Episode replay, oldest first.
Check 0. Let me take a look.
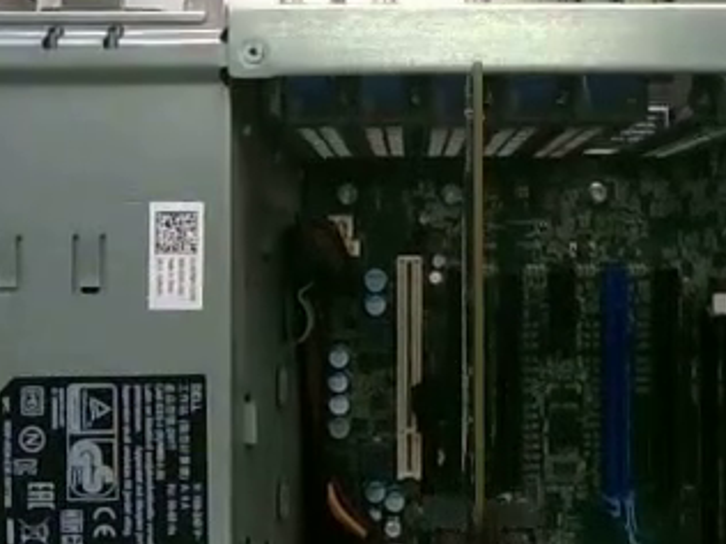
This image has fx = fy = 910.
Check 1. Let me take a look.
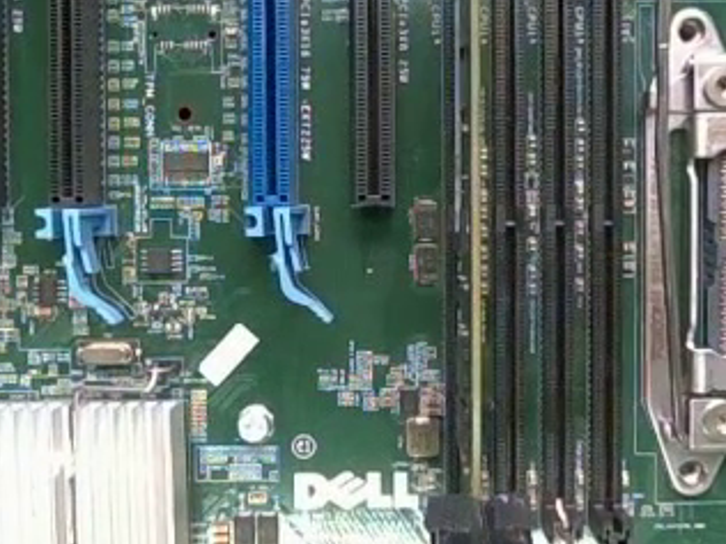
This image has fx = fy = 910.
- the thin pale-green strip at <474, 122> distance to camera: 7.1 in.
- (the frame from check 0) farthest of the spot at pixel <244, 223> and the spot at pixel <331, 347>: The spot at pixel <331, 347>.
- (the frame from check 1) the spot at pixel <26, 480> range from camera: 7.4 in.
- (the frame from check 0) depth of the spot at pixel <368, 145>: 12.5 in.
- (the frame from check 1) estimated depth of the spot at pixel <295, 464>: 7.7 in.
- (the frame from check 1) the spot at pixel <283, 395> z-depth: 7.7 in.
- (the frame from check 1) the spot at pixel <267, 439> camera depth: 7.7 in.
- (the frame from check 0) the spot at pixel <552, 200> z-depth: 14.1 in.
